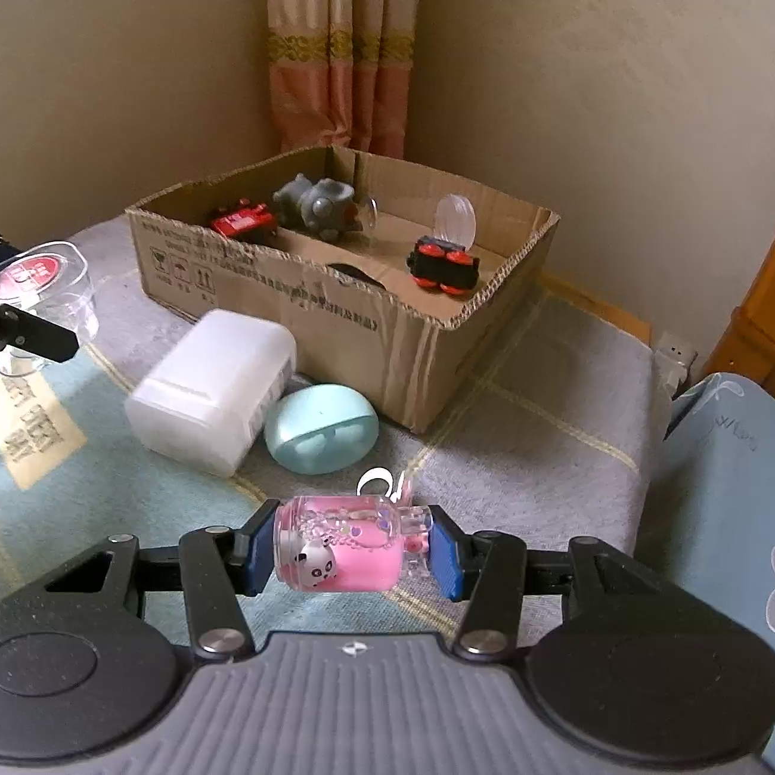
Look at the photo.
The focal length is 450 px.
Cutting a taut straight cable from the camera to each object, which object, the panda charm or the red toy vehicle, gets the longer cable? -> The red toy vehicle
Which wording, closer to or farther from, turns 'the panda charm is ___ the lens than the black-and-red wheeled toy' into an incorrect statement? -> Farther from
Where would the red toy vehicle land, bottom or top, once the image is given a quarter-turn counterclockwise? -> Bottom
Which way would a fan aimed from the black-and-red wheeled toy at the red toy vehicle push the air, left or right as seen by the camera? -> Left
